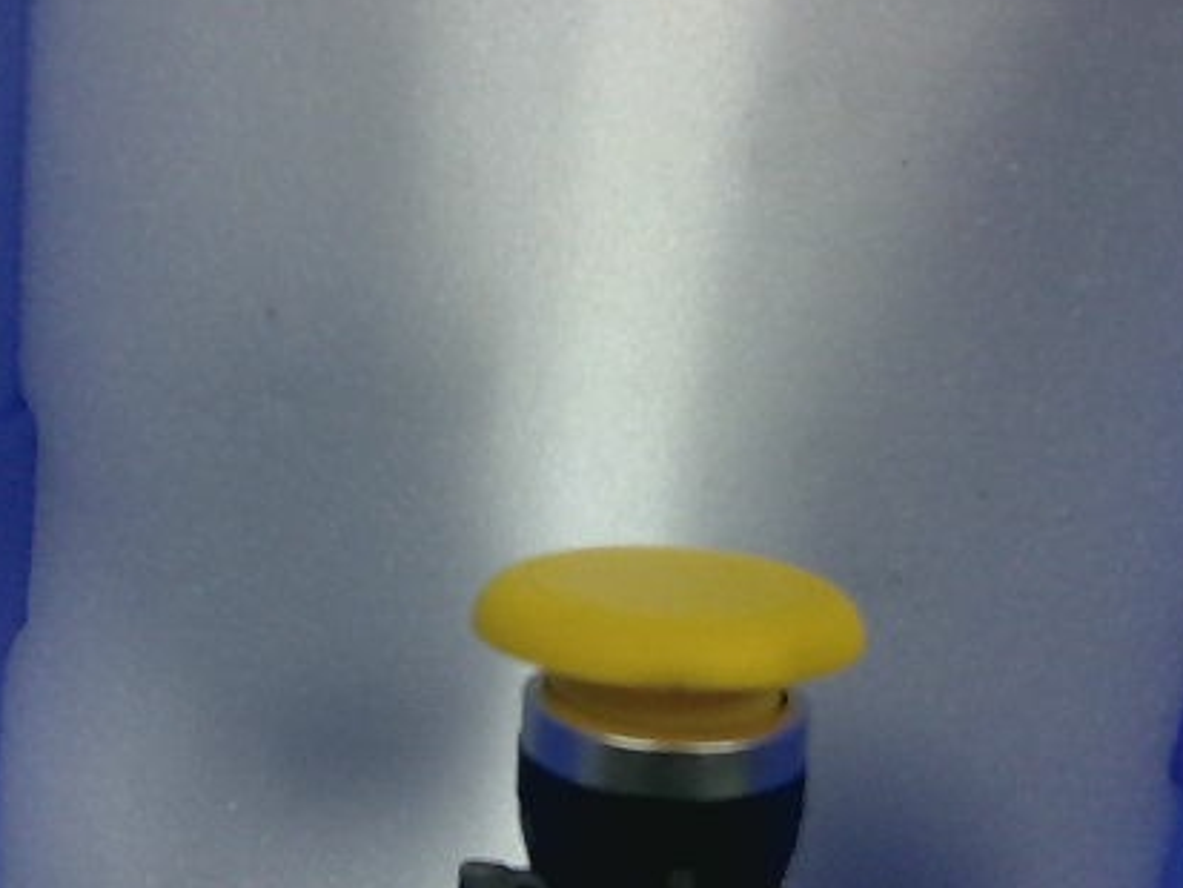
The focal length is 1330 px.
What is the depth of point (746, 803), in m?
0.13
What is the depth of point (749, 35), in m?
0.18
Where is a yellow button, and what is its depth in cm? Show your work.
Pixel: (602, 617)
Edge pixels: (474, 618), (860, 618)
Size in the image = 860 − 474 = 386 px
Physical size ≈ 4.2 cm
Distance = focal length × physical size / size in the image = 1330 × 4.2 / 386 = 14.5 cm
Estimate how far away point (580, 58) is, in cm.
17.7
